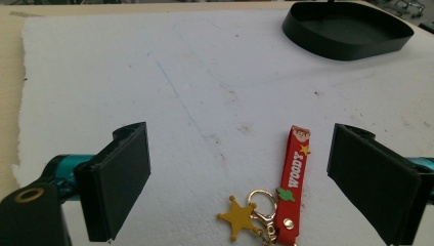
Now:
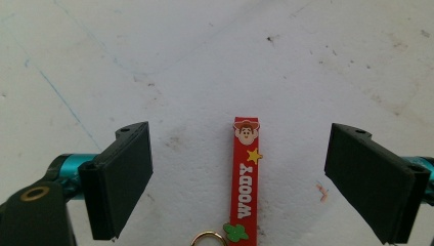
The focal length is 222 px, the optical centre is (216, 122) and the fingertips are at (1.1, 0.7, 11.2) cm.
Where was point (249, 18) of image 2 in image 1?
[303, 78]
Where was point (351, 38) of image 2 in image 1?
[374, 110]
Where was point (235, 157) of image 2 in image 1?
[292, 147]
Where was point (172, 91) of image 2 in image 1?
[246, 100]
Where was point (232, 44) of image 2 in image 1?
[290, 88]
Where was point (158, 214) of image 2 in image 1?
[226, 168]
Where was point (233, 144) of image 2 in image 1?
[290, 139]
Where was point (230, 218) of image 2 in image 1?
[282, 185]
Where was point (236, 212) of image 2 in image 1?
[287, 182]
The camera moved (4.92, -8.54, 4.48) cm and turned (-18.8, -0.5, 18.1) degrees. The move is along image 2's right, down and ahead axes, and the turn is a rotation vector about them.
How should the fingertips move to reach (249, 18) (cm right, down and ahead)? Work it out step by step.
Match in image 1: (303, 78)
Lens distortion: small
Without the rotation = (303, 78) rotated by (18.8, 0.5, -18.1) degrees = (285, -37)
Shift in y = -37 - 18 = -55 px
Pixels from centre = -37 - 122 = -159 px
Depth = (focal length × move down - pixels from centre × move ahead) / shift = (222 × (-8.54) - (-159) × 4.48) / (-55) = (-1895.88 - (-712.32)) / (-55) = -1183.56 / (-55) = 21.5 cm
Right of the camera = (x - centre x) × depth / focal length = (249 - 216) × 21.5 / 222 = 3.2 cm
Down from the camera = (y - centre y) × depth / focal length = (18 - 122) × 21.5 / 222 = -10.1 cm
From the fingertips = (right, down, depth) - fingertips = (3.2, -10.1, 21.5) - (1.1, 0.7, 11.2) = (2.1, -10.8, 10.3) cm
Between the fingers? no
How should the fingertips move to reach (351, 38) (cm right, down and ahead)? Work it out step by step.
Match in image 1: (374, 110)
Lens distortion: small
Without the rotation = (374, 110) rotated by (18.8, 0.5, -18.1) degrees = (370, -24)
Shift in y = -24 - 38 = -62 px
Pixels from centre = -24 - 122 = -146 px
Depth = (focal length × move down - pixels from centre × move ahead) / shift = (222 × (-8.54) - (-146) × 4.48) / (-62) = (-1895.88 - (-654.08)) / (-62) = -1241.8 / (-62) = 20.0 cm
Right of the camera ≈ 12.4 cm
Down from the camera ≈ -7.6 cm
From the fingertips = (right, down, depth) - fingertips = (12.4, -7.6, 20.0) - (1.1, 0.7, 11.2) = (11.3, -8.3, 8.8) cm
Between the fingers? no
